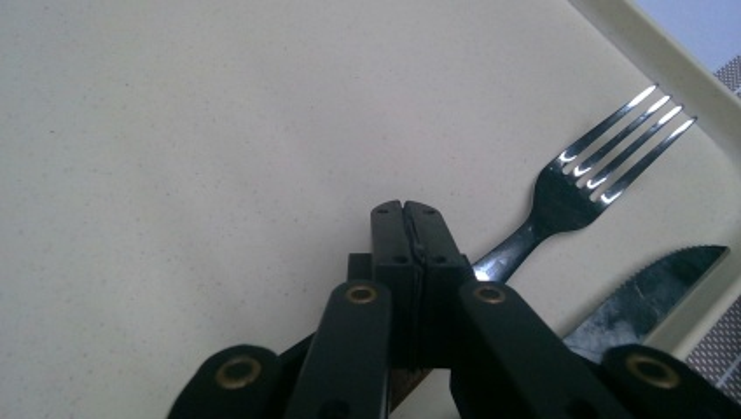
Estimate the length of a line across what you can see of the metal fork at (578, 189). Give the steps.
True size ≈ 2.4 cm
Edge pixels: (552, 160), (600, 213)
Size in pixels = √((600 − 552)² + (213 − 160)²) = 72 px
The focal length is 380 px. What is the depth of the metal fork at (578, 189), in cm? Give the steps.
Depth = focal length × true size / size in pixels = 380 × 2.4 / 72 = 12.7 cm
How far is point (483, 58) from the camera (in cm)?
14.9
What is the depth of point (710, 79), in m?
0.148
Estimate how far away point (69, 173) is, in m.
0.106
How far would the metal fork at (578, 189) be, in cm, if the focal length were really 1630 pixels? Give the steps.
Depth = focal length × true size / size in pixels = 1630 × 2.4 / 72 = 54.3 cm
